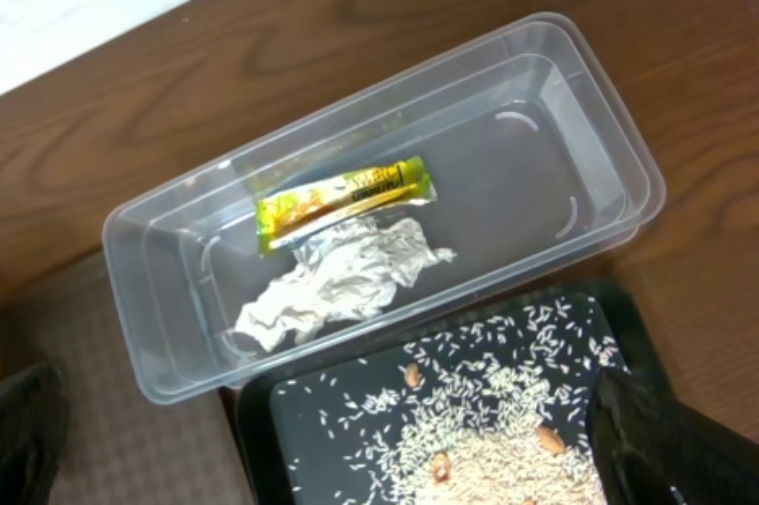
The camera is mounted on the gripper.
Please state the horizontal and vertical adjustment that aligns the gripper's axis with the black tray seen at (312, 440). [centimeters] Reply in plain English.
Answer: Shift 0.7 cm left and 24.1 cm down.
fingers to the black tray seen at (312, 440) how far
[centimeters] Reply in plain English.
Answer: Roughly 32.3 cm.
